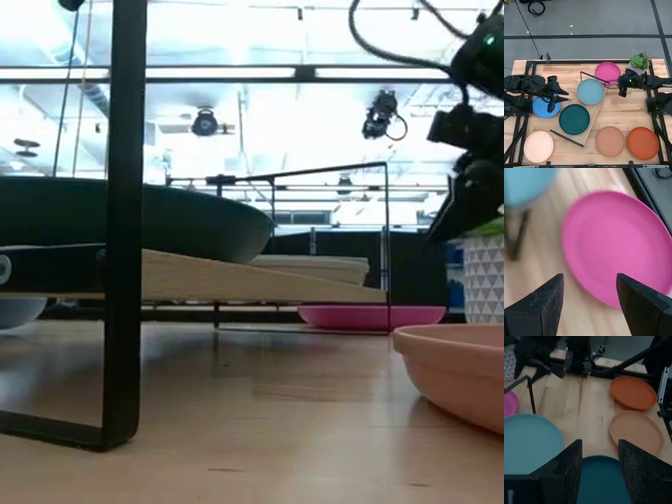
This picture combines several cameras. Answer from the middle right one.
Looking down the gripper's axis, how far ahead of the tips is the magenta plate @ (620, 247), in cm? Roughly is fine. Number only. 15
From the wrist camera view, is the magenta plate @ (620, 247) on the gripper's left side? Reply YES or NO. NO.
